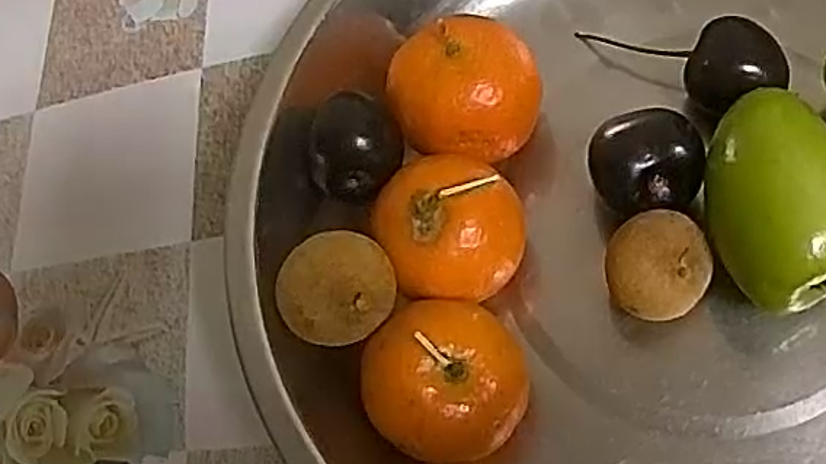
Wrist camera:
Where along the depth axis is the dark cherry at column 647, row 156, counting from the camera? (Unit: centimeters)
~21.2 cm
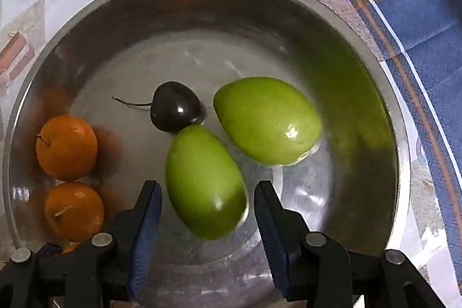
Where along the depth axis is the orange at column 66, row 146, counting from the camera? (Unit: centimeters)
~14.1 cm
